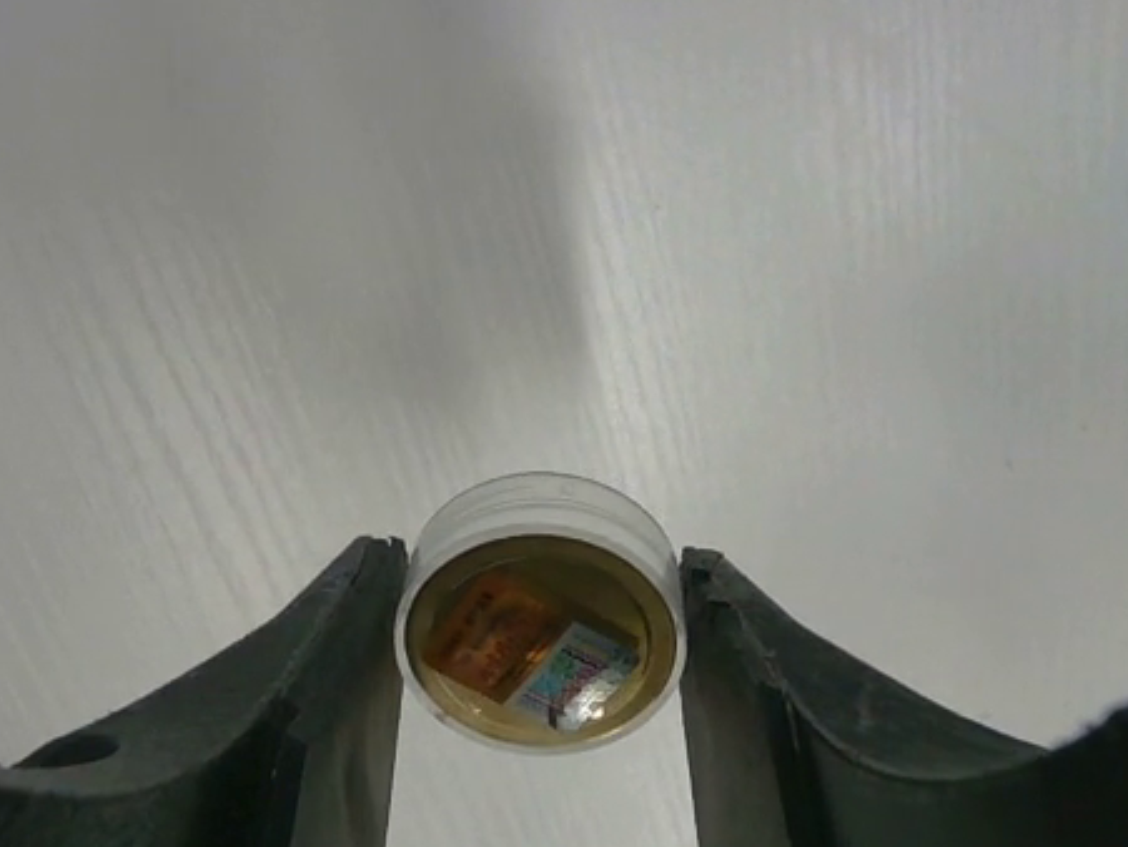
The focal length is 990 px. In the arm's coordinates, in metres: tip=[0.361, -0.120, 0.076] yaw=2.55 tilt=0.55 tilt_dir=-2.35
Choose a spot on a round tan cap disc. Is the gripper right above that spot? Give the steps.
Round tan cap disc: pixel (542, 645)
Going straight down, the gripper lands at: (541, 564)
Error right in the image ≈ -0.001 m
Error up in the image ≈ -0.002 m
Image right, in the arm's axes = (cos(yaw), sin(yaw)) = (cos(2.55), sin(2.55)) = (-0.830, 0.558)
Image up, in the arm's axes = (-sin(yaw), cos(yaw)) = (-0.558, -0.830)
Move = error right × image right + error up × image up = -0.001 × (-0.830, 0.558) + (-0.002) × (-0.558, -0.830) = (0.002, 0.001) m
Target = tip + move = (0.361, -0.120) + (0.002, 0.001) = (0.363, -0.119) m
Distance to move = √(0.002² + 0.001²) = 0.002 m
Lined up (within 0.02 m)? 0.002 < 0.02, so yes
